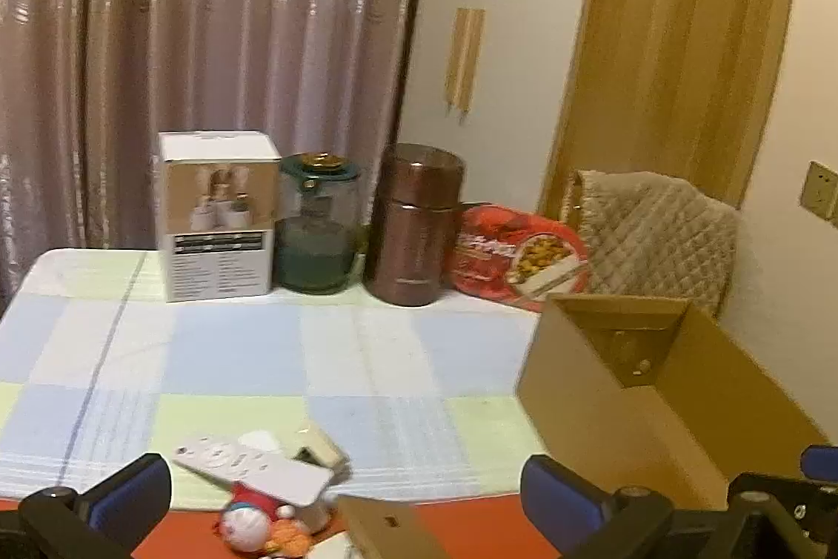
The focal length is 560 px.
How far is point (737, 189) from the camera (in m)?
0.893
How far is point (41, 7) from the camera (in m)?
1.145
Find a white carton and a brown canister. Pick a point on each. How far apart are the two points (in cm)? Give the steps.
White carton: at (215, 184), depth ≈ 59.8 cm
Brown canister: at (413, 225), depth ≈ 67.8 cm
Difference in the image plane ≈ 23.2 cm
Depth difference = 67.8 − 59.8 = 8.0 cm
Straight-line distance = √(difference in the image plane² + depth difference²) = √(23.2² + 8.0²) = 24.5 cm
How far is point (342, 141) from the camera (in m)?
1.577
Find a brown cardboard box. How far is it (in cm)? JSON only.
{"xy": [622, 412], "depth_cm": 40.0}
